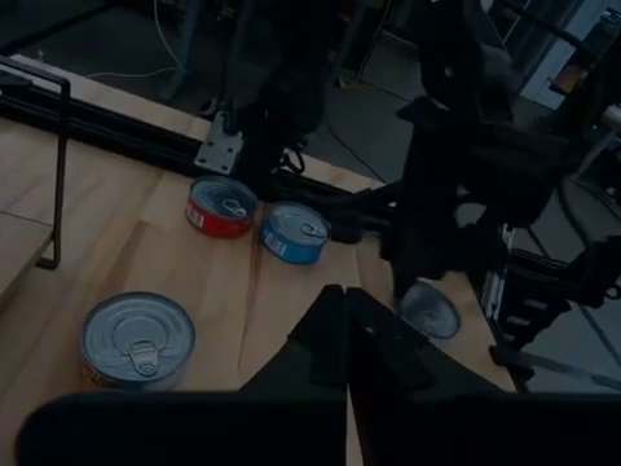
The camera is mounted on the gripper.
distance from camera to the point at x=391, y=58:
4.69 metres
the point at x=145, y=313 z distance from camera:
0.34 metres
distance the point at x=391, y=58 to the point at x=145, y=313:
4.90 metres
